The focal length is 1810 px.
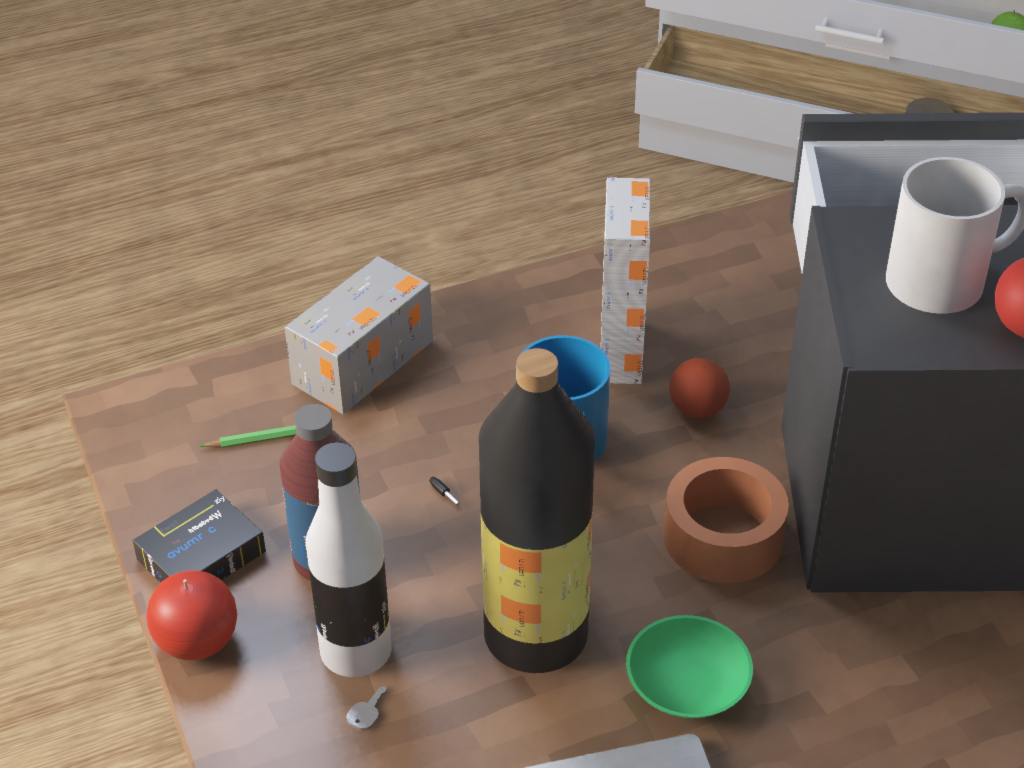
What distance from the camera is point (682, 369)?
5.515 ft

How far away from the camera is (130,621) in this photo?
257.1 cm

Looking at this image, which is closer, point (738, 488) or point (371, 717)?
point (371, 717)

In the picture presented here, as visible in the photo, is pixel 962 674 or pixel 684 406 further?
pixel 684 406

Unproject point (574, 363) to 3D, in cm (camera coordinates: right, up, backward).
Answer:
(5.8, 1.9, -167.4)

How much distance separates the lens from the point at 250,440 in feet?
5.51

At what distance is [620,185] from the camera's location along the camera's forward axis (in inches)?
65.80

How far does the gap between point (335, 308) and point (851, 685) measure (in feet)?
1.94

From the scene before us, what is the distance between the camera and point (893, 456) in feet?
4.71

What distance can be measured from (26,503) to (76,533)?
106mm

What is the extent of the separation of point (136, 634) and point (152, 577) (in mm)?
1025

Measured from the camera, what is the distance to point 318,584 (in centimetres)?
142.2

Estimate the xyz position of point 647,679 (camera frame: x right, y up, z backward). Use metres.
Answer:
(0.111, -0.242, -1.480)

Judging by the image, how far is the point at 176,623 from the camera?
146.0 centimetres

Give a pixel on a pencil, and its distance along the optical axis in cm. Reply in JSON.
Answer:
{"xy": [252, 437], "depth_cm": 168.1}

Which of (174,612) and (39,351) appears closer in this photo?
(174,612)

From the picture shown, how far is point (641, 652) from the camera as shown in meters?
1.49

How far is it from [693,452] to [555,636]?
286 millimetres
